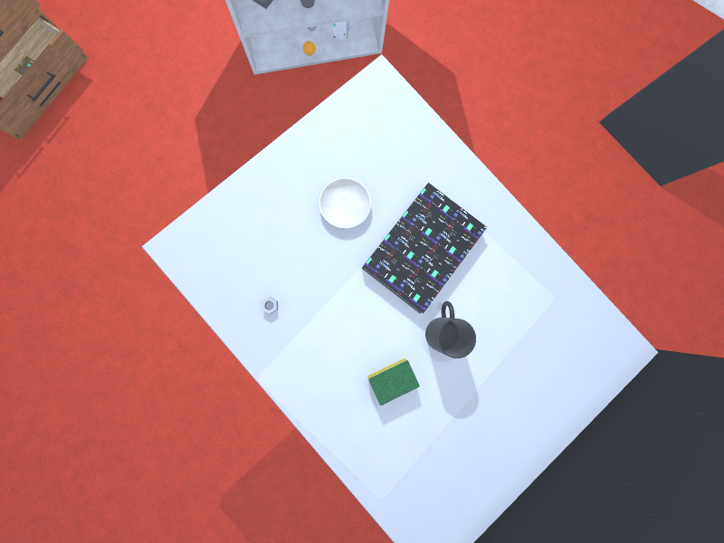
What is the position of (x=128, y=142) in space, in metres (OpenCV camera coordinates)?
(-1.158, -0.641, 1.769)

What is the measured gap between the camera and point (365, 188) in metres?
0.83

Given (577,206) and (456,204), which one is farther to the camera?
(577,206)

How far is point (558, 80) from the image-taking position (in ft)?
6.28

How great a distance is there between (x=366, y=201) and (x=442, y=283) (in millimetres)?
258

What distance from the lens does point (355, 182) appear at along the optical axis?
32.72 inches

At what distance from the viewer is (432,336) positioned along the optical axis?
756 millimetres

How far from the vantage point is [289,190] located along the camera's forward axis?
841mm

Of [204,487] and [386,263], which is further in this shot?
[204,487]

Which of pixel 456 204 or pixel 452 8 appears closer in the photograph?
pixel 456 204

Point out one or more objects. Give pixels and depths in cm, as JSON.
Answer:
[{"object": "sponge", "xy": [393, 381], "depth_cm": 76.7}, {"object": "book", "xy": [424, 248], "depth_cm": 80.7}, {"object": "mug", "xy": [451, 334], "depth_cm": 81.8}, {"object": "bowl", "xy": [345, 203], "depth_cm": 84.0}]

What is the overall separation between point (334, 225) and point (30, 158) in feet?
6.12

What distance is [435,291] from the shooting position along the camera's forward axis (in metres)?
0.80

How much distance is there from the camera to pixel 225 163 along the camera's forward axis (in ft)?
5.84

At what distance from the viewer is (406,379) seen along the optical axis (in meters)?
0.77

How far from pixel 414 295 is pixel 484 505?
489 millimetres

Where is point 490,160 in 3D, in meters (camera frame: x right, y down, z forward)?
(0.669, -0.575, 1.848)

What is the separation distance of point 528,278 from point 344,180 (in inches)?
19.44
